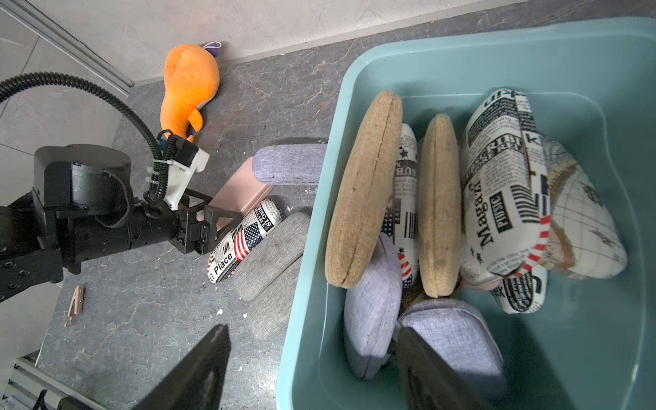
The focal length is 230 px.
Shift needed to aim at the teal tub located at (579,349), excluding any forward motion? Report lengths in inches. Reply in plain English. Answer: The horizontal and vertical correction to target the teal tub is 8.1 inches to the right and 3.4 inches down.
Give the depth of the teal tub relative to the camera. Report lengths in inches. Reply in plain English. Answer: From the viewpoint of this photo, the teal tub is 7.1 inches away.
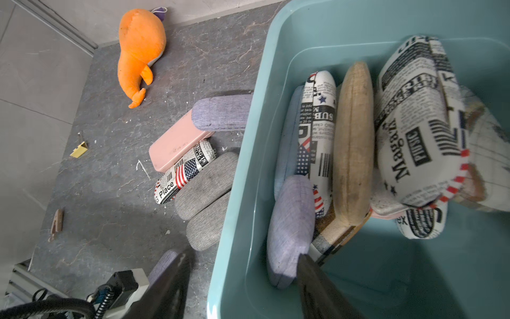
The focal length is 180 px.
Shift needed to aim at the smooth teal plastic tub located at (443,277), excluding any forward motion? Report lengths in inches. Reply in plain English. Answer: The horizontal and vertical correction to target the smooth teal plastic tub is 8.2 inches to the right and 3.9 inches down.
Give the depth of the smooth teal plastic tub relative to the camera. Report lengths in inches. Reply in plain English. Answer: From the viewpoint of this photo, the smooth teal plastic tub is 7.4 inches away.
